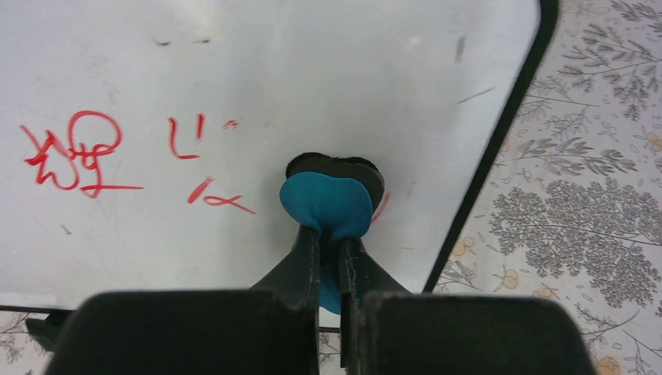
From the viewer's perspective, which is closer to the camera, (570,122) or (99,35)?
(99,35)

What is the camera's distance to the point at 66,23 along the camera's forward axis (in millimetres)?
101

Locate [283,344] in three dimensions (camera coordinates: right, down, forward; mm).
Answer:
(-7, 20, 45)

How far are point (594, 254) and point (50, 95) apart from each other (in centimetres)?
35.9

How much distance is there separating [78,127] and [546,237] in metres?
0.313

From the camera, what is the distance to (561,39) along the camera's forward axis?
1.065 ft

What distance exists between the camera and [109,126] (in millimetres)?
123

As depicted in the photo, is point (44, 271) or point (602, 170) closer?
point (44, 271)

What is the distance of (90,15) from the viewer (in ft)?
0.324

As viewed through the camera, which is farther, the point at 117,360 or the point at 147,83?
the point at 147,83

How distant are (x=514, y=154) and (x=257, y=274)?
24.2 centimetres

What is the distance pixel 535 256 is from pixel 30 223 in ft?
1.082

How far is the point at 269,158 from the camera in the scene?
124 mm

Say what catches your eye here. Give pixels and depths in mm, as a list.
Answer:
- blue eraser (329,206): 123 mm

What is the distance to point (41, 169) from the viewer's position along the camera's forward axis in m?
0.141

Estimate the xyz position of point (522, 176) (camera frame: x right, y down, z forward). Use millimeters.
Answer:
(160, -13, 286)

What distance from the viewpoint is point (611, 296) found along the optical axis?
10.44 inches

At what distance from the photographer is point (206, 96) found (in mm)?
109
